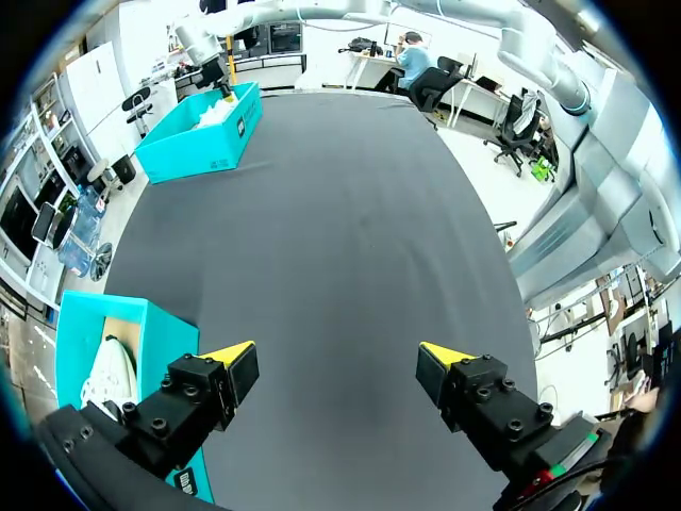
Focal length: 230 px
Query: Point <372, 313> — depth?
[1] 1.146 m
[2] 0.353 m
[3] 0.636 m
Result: [2] 0.353 m
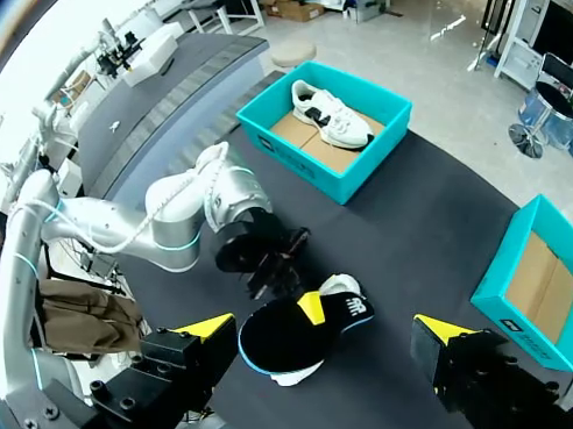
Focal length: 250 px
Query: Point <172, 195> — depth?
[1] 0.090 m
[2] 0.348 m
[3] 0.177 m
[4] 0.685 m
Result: [2] 0.348 m
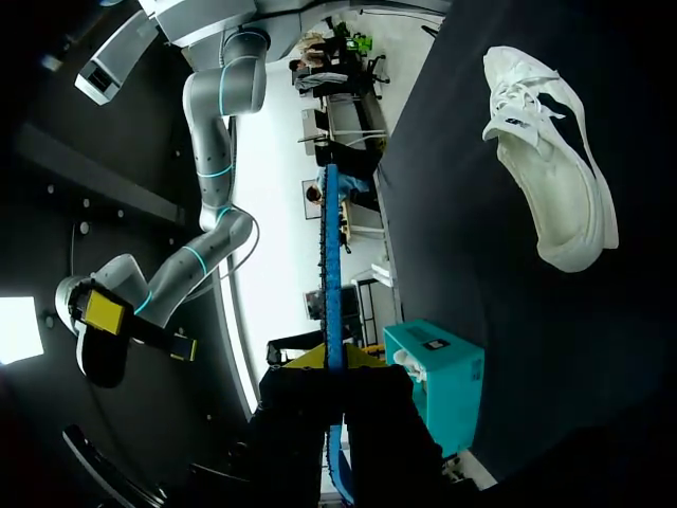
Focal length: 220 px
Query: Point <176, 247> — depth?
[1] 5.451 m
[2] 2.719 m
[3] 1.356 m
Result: [2] 2.719 m
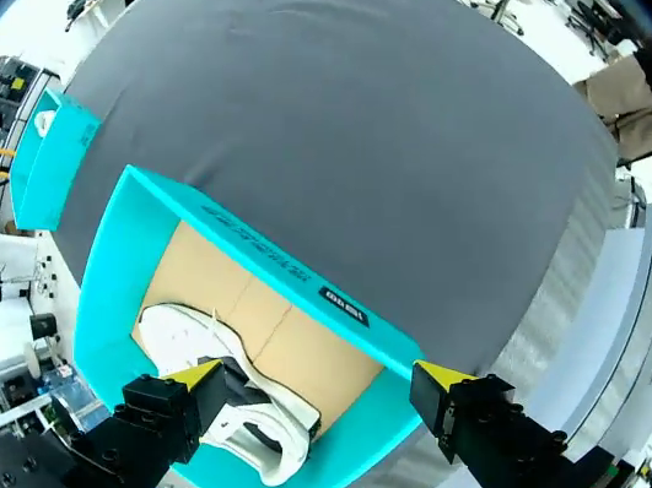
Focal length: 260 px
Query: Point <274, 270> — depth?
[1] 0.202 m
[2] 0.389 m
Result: [1] 0.202 m
